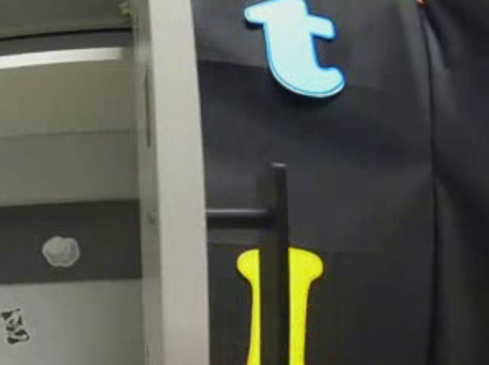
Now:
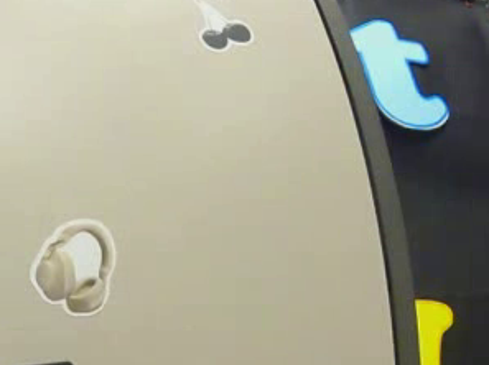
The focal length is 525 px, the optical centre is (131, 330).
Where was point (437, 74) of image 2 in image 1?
[341, 49]
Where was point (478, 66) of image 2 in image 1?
[388, 45]
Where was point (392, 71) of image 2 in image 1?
[294, 43]
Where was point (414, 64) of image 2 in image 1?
[318, 38]
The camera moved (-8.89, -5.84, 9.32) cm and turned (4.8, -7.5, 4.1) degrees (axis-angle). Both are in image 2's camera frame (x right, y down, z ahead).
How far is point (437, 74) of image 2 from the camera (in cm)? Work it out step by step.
In image 1: (341, 49)
Lens distortion: too large to triangulate
Estimated depth ~ 79.7 cm
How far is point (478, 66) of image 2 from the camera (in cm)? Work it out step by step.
In image 1: (388, 45)
Lens distortion: too large to triangulate
Estimated depth ~ 79.2 cm
